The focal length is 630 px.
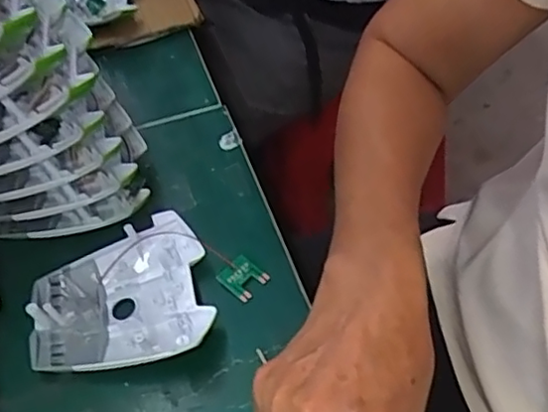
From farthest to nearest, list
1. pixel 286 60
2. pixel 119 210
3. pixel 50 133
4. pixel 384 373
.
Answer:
pixel 286 60
pixel 119 210
pixel 50 133
pixel 384 373

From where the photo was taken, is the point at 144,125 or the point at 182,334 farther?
the point at 144,125

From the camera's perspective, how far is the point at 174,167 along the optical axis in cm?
48.4

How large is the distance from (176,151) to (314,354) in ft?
0.84

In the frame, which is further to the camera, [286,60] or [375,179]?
[286,60]

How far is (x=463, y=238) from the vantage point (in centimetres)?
49.1

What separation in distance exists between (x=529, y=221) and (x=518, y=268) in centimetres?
3.6

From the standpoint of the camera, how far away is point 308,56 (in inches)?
30.59

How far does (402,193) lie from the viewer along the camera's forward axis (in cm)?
33.7

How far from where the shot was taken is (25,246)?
0.44 meters

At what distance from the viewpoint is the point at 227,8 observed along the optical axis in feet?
2.79

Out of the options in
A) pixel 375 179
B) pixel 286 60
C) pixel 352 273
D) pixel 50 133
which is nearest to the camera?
pixel 352 273

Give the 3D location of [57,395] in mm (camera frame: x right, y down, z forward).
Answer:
(-128, 112, 368)

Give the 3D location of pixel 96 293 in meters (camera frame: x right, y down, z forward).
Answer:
(-0.115, 0.057, 0.404)

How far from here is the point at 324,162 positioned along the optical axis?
1.02 metres

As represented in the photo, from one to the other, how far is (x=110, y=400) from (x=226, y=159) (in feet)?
0.67

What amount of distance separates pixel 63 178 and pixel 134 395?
141 millimetres

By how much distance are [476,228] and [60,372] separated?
12.34 inches

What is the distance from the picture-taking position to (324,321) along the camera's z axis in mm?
297

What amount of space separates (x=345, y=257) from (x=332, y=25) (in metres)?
0.54

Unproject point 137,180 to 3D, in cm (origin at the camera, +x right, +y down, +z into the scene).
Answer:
(-9.7, -1.8, 44.6)

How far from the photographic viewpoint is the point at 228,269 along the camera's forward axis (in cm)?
41.0

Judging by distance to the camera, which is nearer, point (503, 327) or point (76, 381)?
point (76, 381)
